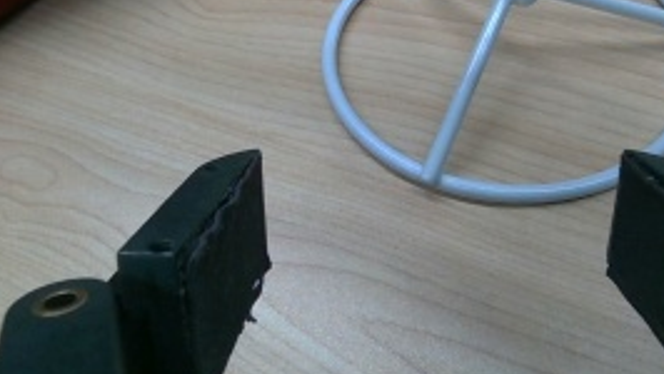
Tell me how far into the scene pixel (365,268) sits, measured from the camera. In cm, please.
Pixel (365,268) lies at roughly 15.8 cm from the camera.

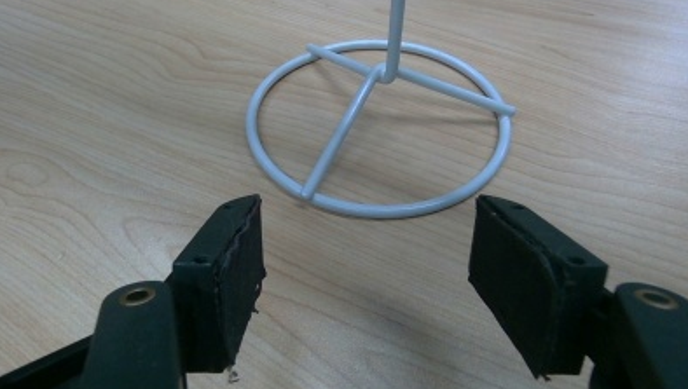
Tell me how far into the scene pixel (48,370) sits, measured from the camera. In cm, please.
Pixel (48,370) lies at roughly 5.6 cm from the camera.

